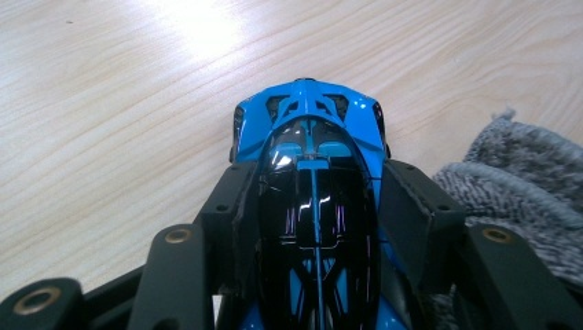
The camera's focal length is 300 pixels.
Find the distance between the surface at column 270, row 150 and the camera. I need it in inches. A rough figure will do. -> The camera is 4in from the surface at column 270, row 150.
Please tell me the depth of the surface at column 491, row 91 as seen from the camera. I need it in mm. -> Approximately 171mm.
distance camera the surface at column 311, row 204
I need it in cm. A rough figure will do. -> Roughly 9cm.
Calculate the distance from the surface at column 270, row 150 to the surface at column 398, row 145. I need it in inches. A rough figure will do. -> Close to 3in.
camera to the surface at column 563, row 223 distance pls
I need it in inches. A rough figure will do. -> 4in, roughly.
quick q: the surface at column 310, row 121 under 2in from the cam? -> No.
